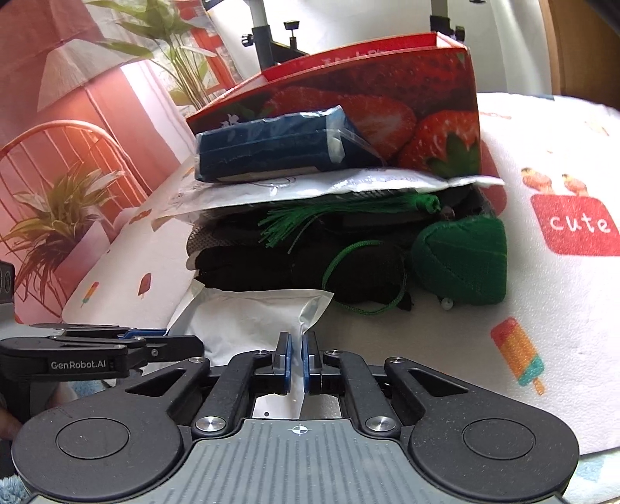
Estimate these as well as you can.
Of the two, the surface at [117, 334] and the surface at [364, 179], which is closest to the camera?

the surface at [364, 179]

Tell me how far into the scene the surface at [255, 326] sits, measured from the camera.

about 16.5 centimetres

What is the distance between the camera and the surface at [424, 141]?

about 22.6 centimetres

